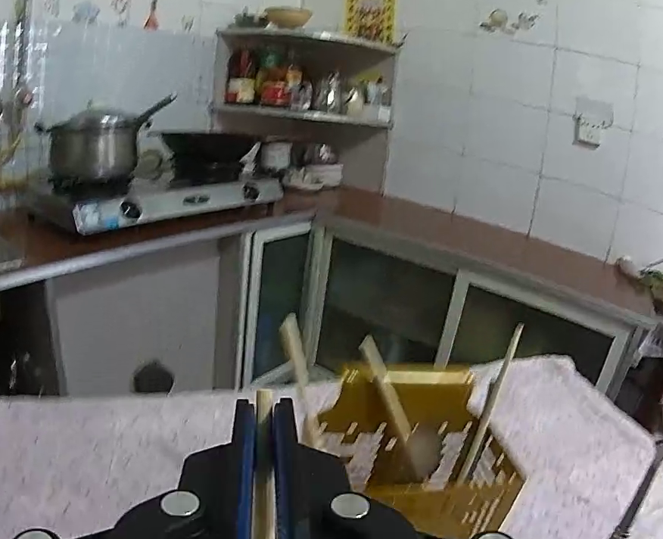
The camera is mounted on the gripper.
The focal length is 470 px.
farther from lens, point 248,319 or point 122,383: point 248,319
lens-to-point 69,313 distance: 0.9 meters
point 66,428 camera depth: 0.4 meters
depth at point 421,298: 1.5 meters
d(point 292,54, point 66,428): 1.8 meters
